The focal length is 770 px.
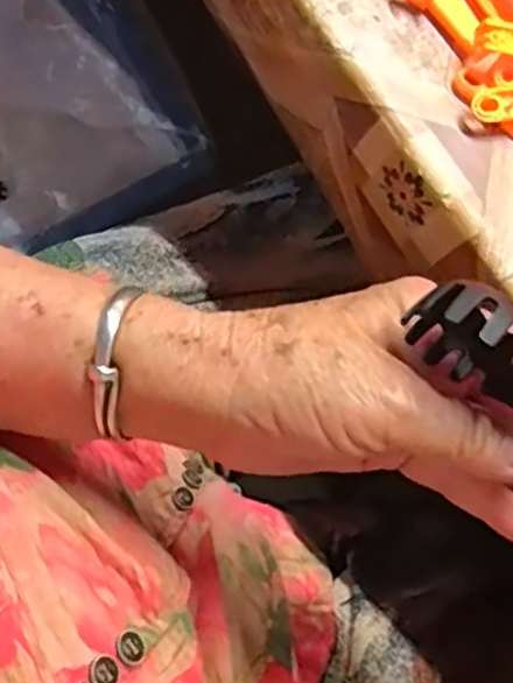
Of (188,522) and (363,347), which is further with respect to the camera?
(188,522)

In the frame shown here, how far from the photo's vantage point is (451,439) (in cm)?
24.4

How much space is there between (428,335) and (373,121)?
0.119 metres

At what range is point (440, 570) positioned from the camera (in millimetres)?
447

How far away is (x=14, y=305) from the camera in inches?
9.98

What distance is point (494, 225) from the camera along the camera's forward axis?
1.041ft

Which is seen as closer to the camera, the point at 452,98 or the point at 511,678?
the point at 452,98

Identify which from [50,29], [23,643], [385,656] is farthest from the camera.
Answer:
[50,29]

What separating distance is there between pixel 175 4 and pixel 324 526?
3.307 ft

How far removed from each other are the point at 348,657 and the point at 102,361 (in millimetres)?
242

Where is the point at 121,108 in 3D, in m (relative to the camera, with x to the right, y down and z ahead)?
(-0.116, -0.201, 0.642)

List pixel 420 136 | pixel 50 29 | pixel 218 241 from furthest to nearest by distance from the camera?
1. pixel 50 29
2. pixel 218 241
3. pixel 420 136

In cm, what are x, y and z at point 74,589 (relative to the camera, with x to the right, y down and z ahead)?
(-6.4, 8.6, 27.2)

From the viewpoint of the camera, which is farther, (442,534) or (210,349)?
(442,534)

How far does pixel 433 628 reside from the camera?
43.0 cm

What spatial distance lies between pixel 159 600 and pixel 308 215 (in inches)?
10.01

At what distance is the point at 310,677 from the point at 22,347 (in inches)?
9.66

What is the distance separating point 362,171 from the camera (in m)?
0.354

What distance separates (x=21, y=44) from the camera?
2.140 ft

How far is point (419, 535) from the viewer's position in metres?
0.466

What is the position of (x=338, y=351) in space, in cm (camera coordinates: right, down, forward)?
(2.6, 0.3, 24.5)

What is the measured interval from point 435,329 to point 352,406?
4.0 centimetres

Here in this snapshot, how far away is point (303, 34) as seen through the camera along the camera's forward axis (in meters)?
0.336
